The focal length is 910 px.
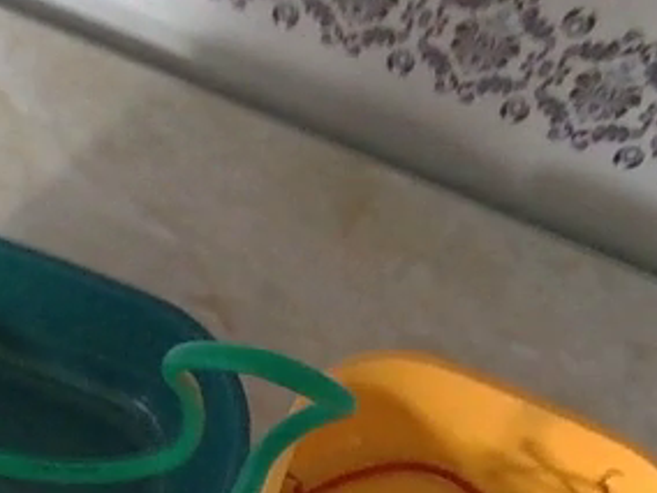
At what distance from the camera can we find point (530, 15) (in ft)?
1.369

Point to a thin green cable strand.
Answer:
[264, 445]

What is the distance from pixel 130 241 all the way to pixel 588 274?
22.9 centimetres

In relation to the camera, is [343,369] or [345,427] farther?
[345,427]

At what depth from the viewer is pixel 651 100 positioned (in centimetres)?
43.8

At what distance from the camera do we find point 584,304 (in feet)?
1.519

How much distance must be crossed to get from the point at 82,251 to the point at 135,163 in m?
0.056

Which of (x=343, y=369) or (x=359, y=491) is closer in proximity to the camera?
(x=343, y=369)

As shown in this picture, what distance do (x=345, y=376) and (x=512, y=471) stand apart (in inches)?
3.30

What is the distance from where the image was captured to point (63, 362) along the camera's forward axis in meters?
0.339

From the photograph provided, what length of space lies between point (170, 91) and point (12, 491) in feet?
0.713

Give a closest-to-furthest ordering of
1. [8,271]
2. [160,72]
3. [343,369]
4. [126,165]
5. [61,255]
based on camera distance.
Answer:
[8,271] < [343,369] < [61,255] < [126,165] < [160,72]

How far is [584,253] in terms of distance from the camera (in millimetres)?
483

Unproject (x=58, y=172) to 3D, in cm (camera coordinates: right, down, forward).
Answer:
(-12.3, -3.4, 40.6)

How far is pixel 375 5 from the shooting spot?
1.412 ft

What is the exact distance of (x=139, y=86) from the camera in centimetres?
44.9

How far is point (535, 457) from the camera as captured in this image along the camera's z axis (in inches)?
14.05

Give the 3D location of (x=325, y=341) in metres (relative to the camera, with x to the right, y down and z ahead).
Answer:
(-0.002, 0.042, 0.404)
